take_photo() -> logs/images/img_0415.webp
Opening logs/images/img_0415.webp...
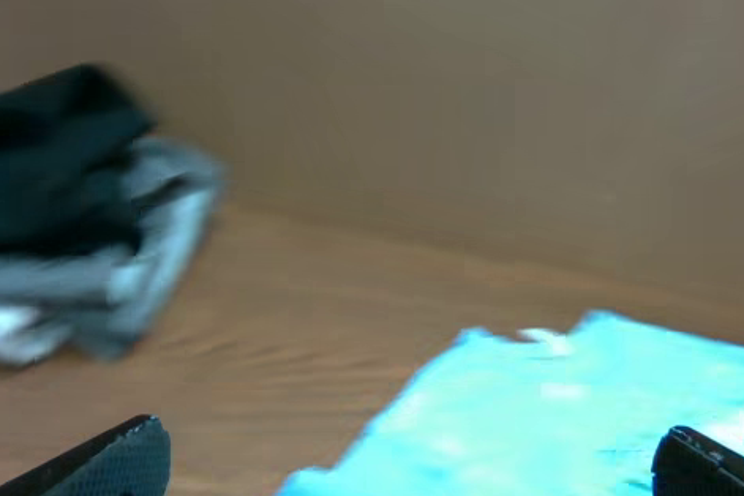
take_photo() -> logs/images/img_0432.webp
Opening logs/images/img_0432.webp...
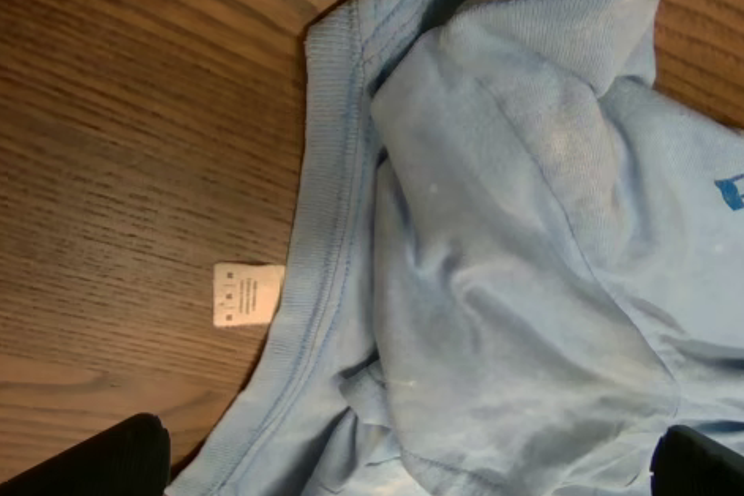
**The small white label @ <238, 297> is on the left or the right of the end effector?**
Left.

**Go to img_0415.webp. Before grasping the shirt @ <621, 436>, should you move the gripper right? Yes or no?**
Yes.

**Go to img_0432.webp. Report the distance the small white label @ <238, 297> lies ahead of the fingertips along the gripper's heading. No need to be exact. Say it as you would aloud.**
Nine centimetres.

